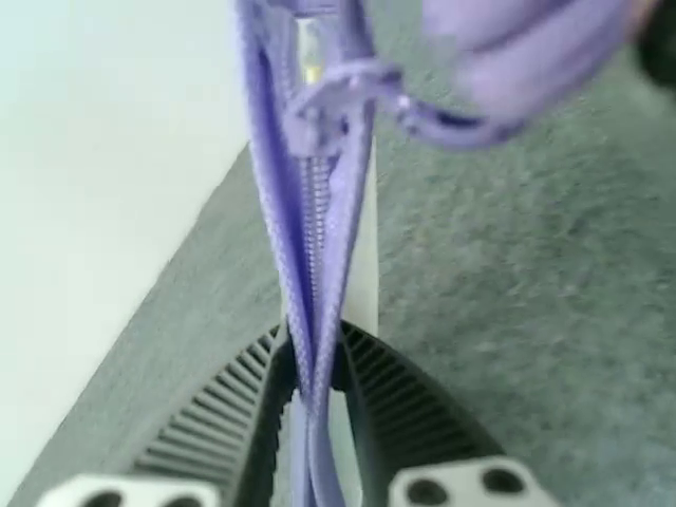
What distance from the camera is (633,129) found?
28.6 centimetres

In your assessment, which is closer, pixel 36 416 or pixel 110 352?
pixel 36 416

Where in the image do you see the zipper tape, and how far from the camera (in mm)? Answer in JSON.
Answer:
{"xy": [310, 242], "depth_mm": 112}

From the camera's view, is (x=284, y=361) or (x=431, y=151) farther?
(x=431, y=151)

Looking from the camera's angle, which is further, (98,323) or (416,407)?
(98,323)

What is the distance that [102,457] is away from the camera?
15.73 inches

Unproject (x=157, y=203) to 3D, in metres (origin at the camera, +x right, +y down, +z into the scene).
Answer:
(-0.200, -0.058, 0.536)

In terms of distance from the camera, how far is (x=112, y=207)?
1.642 feet

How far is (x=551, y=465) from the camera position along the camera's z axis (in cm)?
20.6

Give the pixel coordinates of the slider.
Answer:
[304, 135]

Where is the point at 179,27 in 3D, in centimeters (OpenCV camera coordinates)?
(-18.2, -26.1, 55.3)

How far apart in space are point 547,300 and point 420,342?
0.074 metres

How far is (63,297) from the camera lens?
470 mm

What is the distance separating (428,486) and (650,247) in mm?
221

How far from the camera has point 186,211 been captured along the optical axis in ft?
1.836

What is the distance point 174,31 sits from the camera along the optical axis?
0.550 m

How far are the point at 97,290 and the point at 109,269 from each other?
2.4cm

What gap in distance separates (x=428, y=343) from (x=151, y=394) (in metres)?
0.262

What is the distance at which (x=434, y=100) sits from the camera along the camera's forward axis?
432 mm
